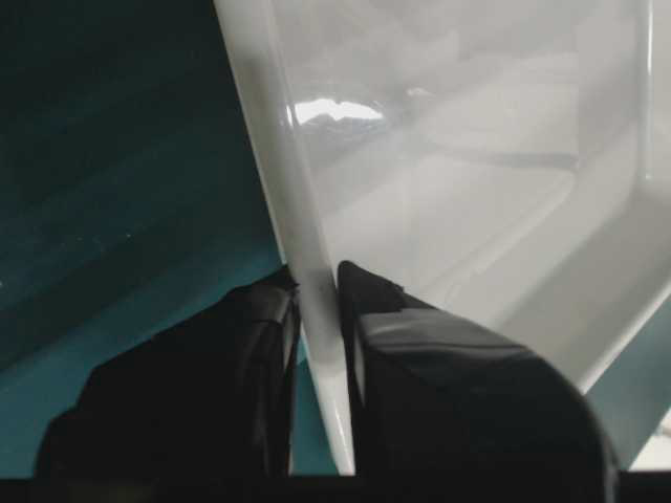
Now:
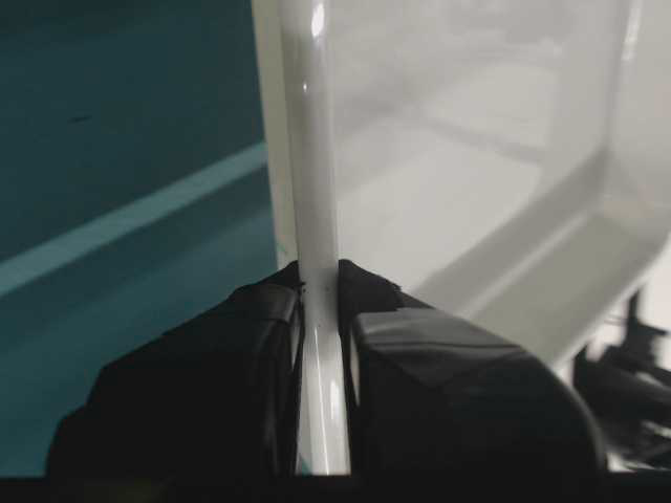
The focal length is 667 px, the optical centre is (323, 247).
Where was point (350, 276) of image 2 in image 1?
on the gripper
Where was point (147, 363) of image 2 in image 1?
on the gripper
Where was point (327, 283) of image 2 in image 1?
moved
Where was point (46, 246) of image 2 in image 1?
hidden
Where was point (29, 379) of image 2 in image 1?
out of view
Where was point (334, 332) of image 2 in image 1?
moved
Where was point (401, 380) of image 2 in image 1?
on the gripper
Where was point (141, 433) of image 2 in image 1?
on the gripper
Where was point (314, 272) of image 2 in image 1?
moved
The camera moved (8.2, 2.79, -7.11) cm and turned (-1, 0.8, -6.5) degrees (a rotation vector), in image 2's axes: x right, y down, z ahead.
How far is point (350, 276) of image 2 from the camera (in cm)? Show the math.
Same point in image 1: it moves with the camera, so can't triangulate
Estimated depth: about 14.9 cm
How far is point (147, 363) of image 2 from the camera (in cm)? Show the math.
Same point in image 1: it moves with the camera, so can't triangulate
Estimated depth: about 9.3 cm
